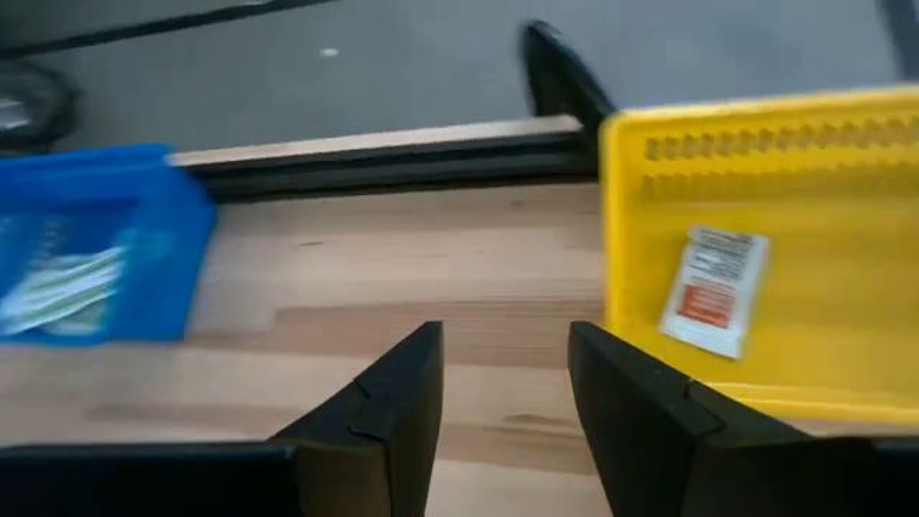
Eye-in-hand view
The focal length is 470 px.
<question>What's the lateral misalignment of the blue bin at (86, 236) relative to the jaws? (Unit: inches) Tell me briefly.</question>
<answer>I'd say 11.0 in left.</answer>
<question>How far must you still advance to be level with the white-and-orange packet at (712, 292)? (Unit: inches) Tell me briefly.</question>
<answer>Around 3.6 in forward.</answer>
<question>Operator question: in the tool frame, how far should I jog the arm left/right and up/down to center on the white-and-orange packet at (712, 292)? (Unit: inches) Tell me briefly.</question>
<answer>Shift 3.9 in right and 1.2 in down.</answer>
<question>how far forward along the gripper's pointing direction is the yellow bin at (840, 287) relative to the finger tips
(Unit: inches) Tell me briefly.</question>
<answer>Roughly 3.2 in ahead of the tips.</answer>
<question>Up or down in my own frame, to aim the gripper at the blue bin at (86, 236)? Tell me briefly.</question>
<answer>It's down in the gripper's frame.</answer>
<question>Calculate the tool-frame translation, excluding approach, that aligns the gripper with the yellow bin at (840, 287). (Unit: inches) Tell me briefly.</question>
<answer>It's 5.7 in right and 0.9 in down.</answer>
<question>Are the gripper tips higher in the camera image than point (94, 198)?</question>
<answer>No.</answer>
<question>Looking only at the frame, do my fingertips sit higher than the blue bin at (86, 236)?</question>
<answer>No.</answer>
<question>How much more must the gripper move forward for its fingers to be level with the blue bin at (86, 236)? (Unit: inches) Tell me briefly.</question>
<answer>The blue bin at (86, 236): 8.5 in.</answer>
